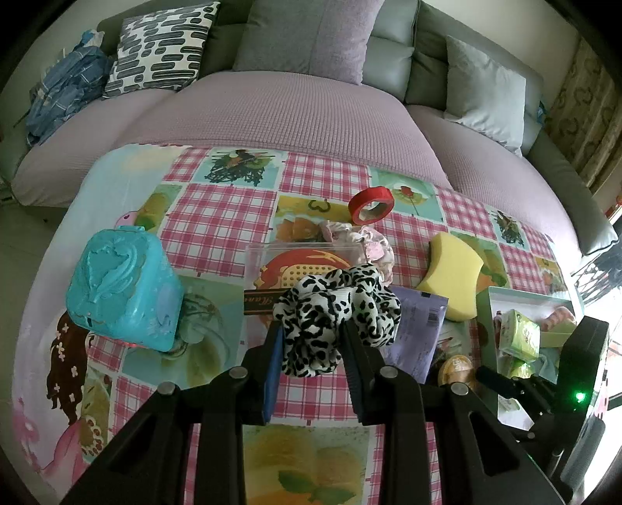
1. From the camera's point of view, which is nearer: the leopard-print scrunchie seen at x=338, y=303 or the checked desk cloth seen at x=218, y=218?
the leopard-print scrunchie
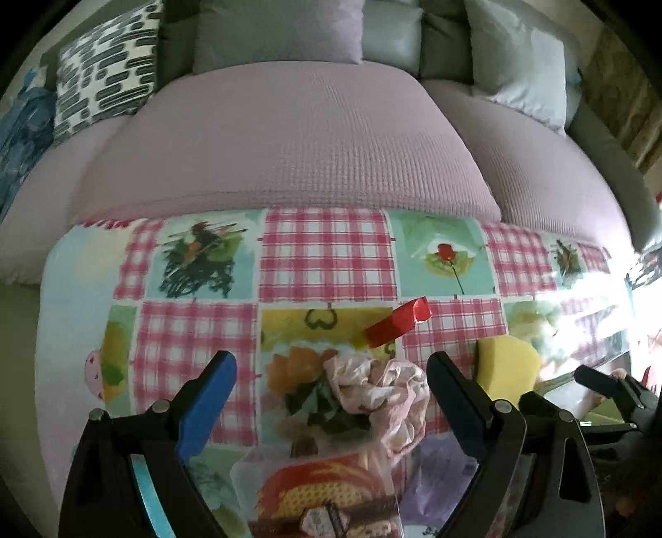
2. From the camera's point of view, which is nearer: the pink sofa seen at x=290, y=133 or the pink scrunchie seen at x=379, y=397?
the pink scrunchie
